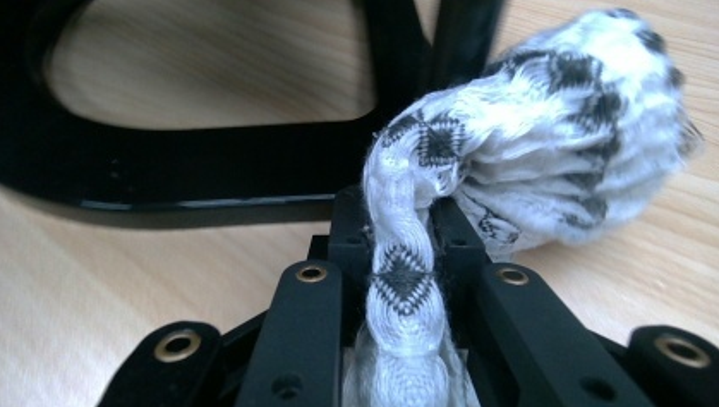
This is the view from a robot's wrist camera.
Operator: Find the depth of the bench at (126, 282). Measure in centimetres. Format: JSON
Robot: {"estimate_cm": 11.9}
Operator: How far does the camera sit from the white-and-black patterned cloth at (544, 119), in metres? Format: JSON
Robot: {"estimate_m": 0.076}
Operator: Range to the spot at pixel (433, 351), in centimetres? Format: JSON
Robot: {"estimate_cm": 6.7}
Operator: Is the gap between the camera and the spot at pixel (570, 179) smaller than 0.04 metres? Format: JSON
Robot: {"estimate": false}
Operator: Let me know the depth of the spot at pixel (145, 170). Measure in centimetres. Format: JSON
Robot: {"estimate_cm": 13.8}
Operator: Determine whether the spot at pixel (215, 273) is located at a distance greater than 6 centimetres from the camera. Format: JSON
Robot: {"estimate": true}
